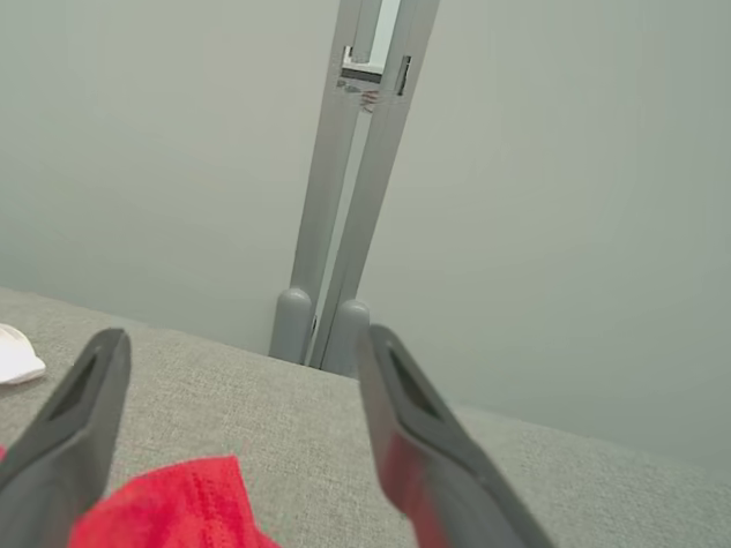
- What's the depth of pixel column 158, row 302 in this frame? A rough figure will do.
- 680 mm
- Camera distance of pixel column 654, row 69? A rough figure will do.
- 539 mm
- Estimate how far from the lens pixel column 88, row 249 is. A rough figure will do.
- 648 mm
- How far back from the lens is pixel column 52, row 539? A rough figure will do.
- 64 mm
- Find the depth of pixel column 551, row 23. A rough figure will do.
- 523 mm
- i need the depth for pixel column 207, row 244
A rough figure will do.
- 636 mm
